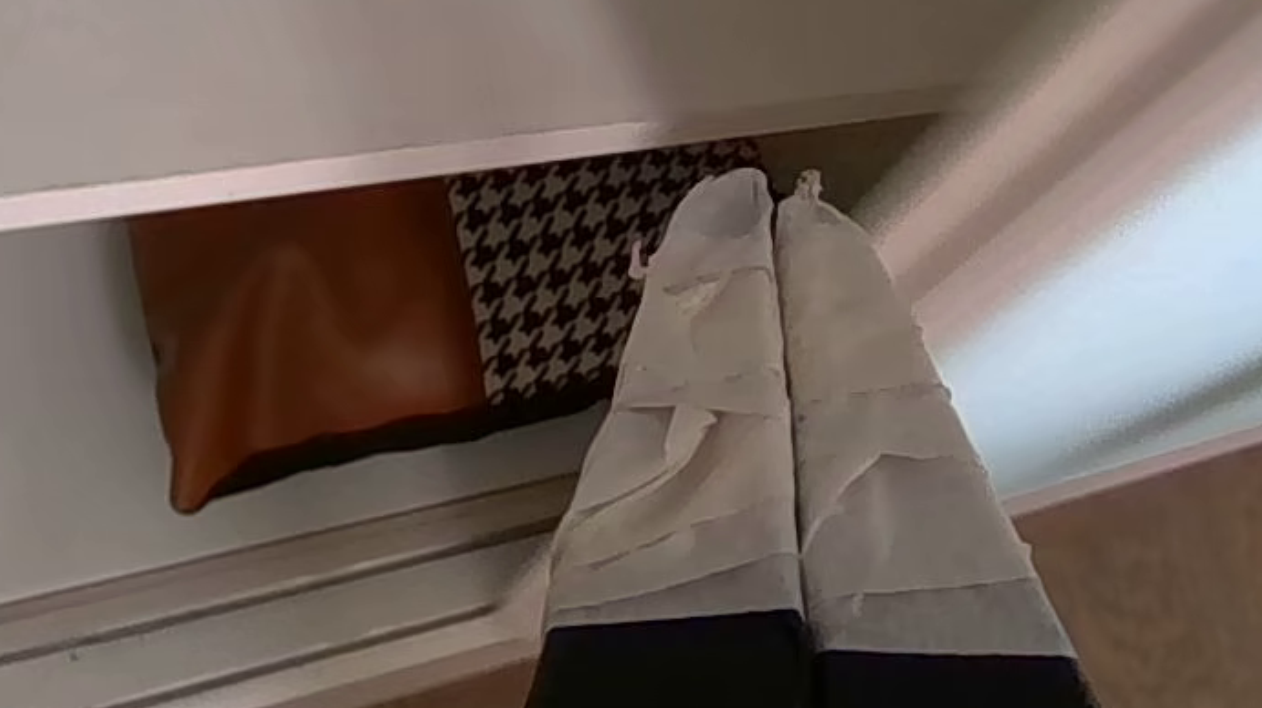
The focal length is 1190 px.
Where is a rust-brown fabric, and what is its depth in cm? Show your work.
Location: (309, 320)
Edge pixels: (157, 365), (471, 316)
Apparent span = √((471 − 157)² + (365 − 316)²) = 318 px
True span ≈ 18.6 cm
Distance = focal length × true span ÷ apparent span = 1190 × 18.6 ÷ 318 = 69.6 cm
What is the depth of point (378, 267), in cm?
68.6
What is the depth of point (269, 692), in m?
0.680
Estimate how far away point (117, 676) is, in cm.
66.1
